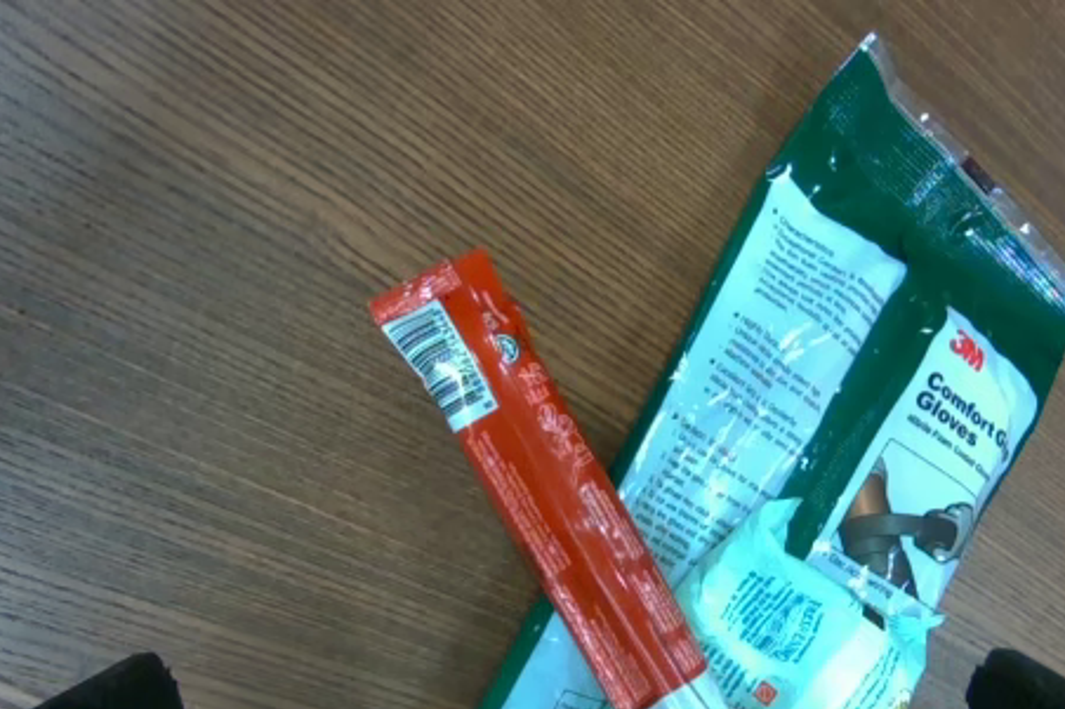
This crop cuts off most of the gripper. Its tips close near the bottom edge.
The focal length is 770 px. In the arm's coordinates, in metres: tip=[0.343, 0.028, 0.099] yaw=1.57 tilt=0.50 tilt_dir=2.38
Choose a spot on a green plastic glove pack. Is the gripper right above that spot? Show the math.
Green plastic glove pack: at (842, 411)
Spot straight below the gripper: (423, 513)
Offset right in the image ≈ 0.124 m
Offset up in the image ≈ 0.025 m
Image right, in the arm's axes = (cos(yaw), sin(yaw)) = (cos(1.57), sin(1.57)) = (0.001, 1.000)
Image up, in the arm's axes = (-sin(yaw), cos(yaw)) = (-1.000, 0.001)
Move = offset right · image right + offset up · image up = 0.124 · (0.001, 1.000) + 0.025 · (-1.000, 0.001) = (-0.025, 0.124) m
Target = tip + move = (0.343, 0.028) + (-0.025, 0.124) = (0.318, 0.152) m
Length of the move = √((-0.025)² + 0.124²) = 0.126 m
Lined up (within 0.02 m)? 0.126 ≥ 0.02, so no
